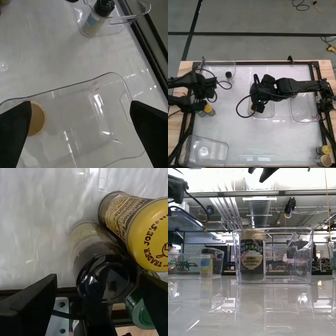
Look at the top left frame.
Left or right: where is the tan-lidded jar at (x=35, y=119) relative to the jaws? left
What's the z-distance of the tan-lidded jar at (x=35, y=119) from the camera in inches? A rough figure will do. 10
Identify whether the end effector should move up or down in the wrist image to point at the tan-lidded jar at (x=35, y=119). down
